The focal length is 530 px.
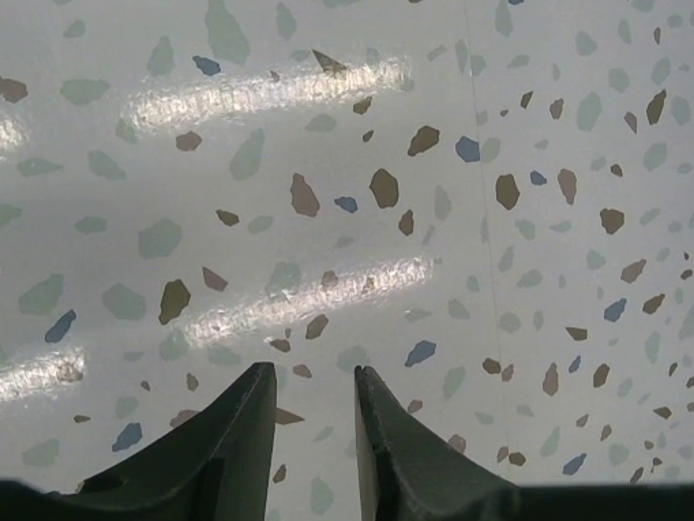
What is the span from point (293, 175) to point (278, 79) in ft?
0.134

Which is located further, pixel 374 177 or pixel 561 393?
pixel 561 393

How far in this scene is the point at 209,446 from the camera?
0.280 feet

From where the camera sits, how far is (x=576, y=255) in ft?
1.006

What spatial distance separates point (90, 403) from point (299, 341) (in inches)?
3.75

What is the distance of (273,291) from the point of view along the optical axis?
246 mm

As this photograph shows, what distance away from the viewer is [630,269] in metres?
0.324

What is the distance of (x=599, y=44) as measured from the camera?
0.947ft

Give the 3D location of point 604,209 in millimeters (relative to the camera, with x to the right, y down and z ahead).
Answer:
(149, -29, 309)

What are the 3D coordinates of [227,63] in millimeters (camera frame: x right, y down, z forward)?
(-50, -82, 223)

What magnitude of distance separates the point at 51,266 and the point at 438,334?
18.6 cm

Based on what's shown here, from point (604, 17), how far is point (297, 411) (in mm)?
261

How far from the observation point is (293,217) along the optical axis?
0.244 meters

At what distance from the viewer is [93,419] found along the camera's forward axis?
0.741 feet

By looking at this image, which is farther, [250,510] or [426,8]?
[426,8]

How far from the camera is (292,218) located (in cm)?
24.4

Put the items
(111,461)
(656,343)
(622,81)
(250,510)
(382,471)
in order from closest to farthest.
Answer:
1. (382,471)
2. (250,510)
3. (111,461)
4. (622,81)
5. (656,343)

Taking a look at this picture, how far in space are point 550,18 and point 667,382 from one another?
247 millimetres

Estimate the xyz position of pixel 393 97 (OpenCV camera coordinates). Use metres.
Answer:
(0.022, -0.076, 0.252)

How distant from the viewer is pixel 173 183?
0.732 feet

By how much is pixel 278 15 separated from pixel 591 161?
0.612 feet

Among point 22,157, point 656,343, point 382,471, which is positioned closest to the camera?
point 382,471
